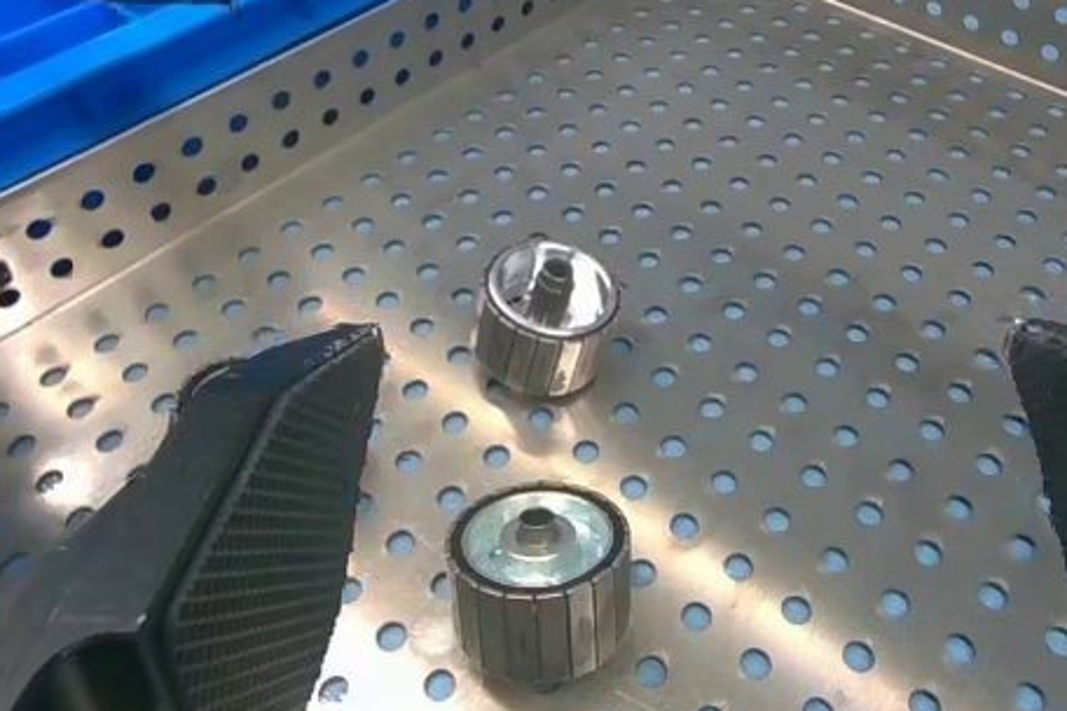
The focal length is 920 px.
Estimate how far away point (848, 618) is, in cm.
20.9
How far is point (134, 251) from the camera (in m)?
0.290
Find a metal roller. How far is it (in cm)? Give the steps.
Pixel: (539, 550)
Opposite edges: (538, 482), (538, 684)
Size in the image = 684 - 482 = 202 px
Physical size ~ 4.1 cm
Depth = focal length * physical size / size in the image = 920 * 4.1 / 202 = 18.7 cm
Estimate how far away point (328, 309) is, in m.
0.277
